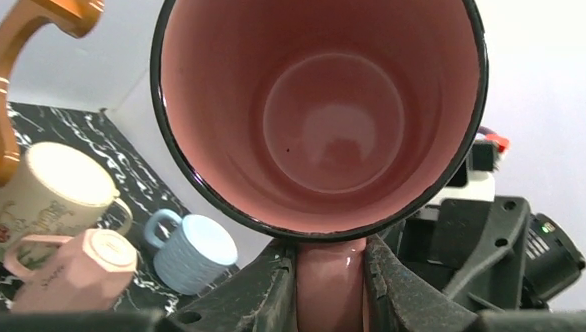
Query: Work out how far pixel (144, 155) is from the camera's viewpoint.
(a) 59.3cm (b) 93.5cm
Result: (b) 93.5cm
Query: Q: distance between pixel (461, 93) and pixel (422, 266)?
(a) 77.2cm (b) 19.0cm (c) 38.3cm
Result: (b) 19.0cm
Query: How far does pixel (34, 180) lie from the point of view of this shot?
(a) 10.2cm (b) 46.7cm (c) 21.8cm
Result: (b) 46.7cm
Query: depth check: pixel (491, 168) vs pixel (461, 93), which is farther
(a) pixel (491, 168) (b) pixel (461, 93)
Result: (a) pixel (491, 168)
